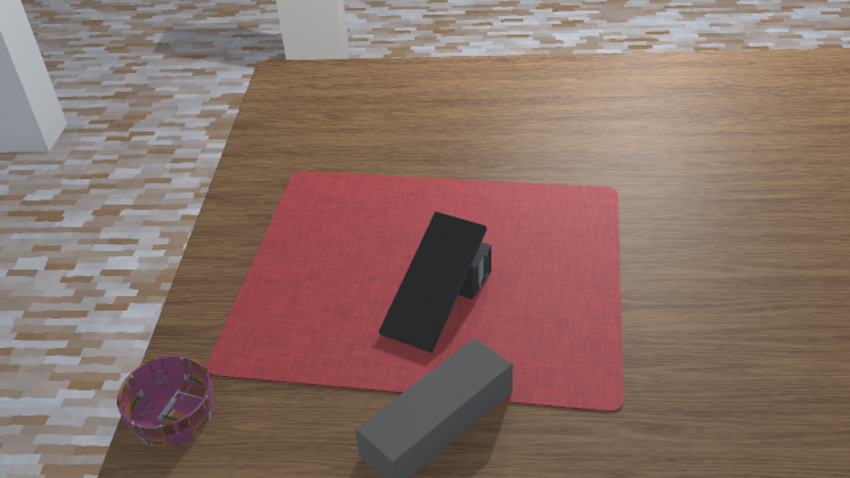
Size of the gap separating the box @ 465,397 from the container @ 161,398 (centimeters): 15cm
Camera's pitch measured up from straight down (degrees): 49 degrees
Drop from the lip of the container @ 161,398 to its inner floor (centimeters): 3cm
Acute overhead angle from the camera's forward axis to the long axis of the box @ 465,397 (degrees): 49 degrees
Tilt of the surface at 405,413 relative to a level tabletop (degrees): 0 degrees
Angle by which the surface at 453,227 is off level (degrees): 24 degrees
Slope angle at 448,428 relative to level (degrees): 90 degrees
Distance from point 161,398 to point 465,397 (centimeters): 31cm
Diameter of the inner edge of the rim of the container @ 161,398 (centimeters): 9cm
